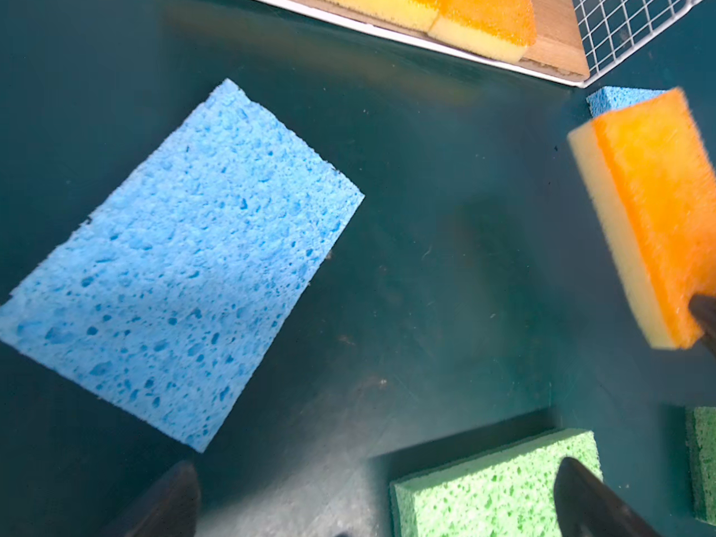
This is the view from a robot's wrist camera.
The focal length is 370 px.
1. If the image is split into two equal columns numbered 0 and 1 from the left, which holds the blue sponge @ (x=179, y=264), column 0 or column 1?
Column 0.
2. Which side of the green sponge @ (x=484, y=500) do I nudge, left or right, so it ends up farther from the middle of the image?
Left.
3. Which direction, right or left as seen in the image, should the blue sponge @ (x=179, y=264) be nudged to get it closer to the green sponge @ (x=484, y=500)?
Right.
